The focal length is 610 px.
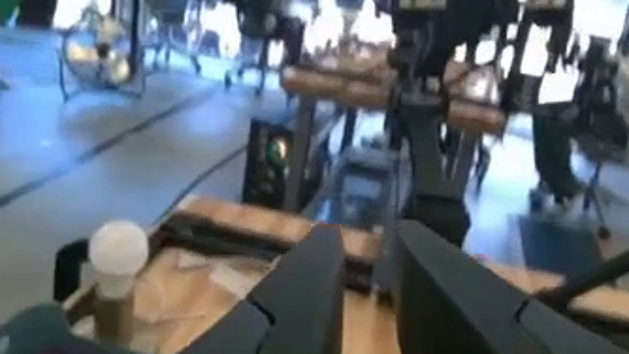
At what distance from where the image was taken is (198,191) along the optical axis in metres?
3.084

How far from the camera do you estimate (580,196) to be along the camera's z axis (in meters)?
3.453

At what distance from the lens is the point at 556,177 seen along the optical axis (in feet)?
10.884

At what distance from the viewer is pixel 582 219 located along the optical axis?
3277mm

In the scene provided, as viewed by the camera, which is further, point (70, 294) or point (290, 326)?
point (70, 294)

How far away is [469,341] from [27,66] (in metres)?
4.931

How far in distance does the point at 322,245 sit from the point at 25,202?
2.934 meters

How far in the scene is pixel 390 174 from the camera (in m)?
2.941

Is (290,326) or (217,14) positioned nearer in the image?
(290,326)

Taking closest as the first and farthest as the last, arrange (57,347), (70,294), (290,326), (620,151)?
1. (290,326)
2. (57,347)
3. (70,294)
4. (620,151)

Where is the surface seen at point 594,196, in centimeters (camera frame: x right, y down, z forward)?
(155.2, 10.6, 338.1)

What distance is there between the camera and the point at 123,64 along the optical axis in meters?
4.333

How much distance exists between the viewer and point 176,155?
11.353 ft

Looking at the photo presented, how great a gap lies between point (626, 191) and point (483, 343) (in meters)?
4.045

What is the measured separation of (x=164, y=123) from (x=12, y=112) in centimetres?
93.1

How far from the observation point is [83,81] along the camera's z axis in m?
4.364

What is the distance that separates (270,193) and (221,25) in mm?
2194

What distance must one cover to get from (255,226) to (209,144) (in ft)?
9.151

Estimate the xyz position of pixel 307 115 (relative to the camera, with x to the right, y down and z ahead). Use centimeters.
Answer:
(-2.2, -21.1, 207.8)

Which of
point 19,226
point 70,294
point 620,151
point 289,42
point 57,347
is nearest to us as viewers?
point 57,347

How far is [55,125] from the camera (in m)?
3.623

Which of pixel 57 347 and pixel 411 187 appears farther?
pixel 411 187

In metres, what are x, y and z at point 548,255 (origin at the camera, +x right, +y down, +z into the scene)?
(1.094, 0.361, 2.860)
